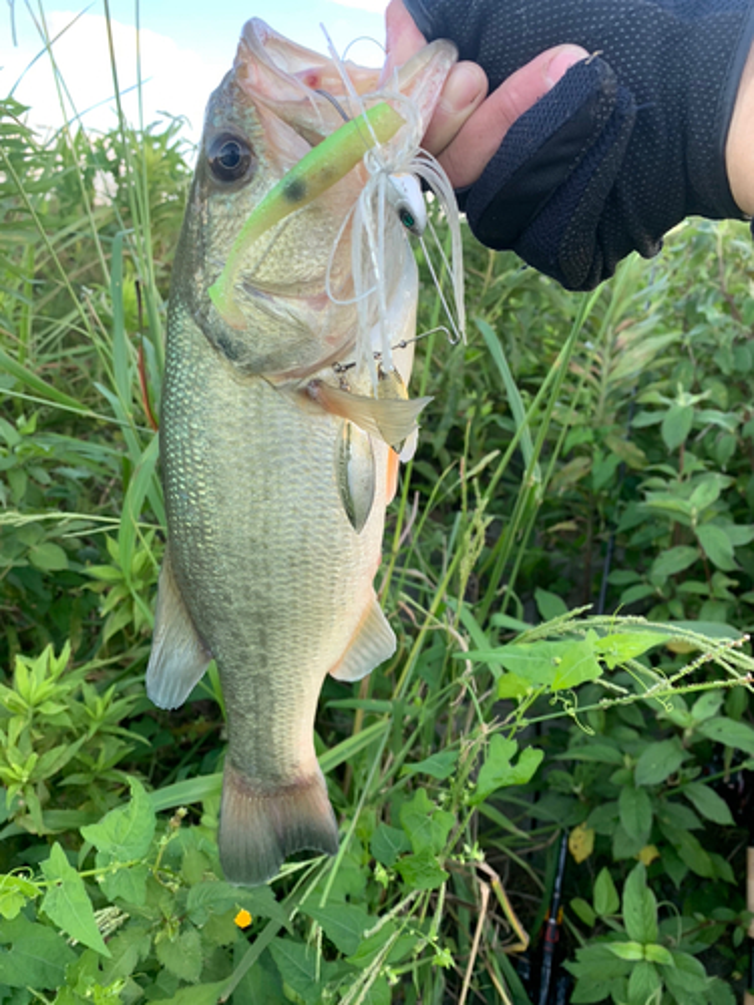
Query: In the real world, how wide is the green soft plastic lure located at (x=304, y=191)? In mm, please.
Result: 14 mm
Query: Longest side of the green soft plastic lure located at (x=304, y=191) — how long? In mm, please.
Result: 100 mm
